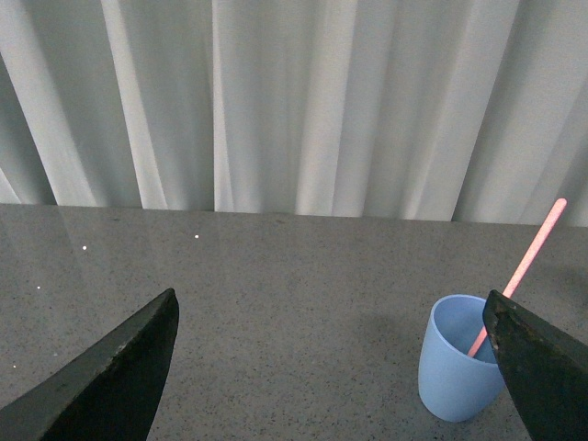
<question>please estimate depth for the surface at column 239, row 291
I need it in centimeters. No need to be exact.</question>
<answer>49 centimetres</answer>
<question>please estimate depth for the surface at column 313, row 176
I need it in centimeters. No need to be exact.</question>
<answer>62 centimetres</answer>
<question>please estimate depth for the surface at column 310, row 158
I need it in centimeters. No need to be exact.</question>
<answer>61 centimetres</answer>
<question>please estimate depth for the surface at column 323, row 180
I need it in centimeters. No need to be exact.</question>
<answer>62 centimetres</answer>
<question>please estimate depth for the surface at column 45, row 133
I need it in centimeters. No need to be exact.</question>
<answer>59 centimetres</answer>
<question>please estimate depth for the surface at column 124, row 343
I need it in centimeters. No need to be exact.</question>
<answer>7 centimetres</answer>
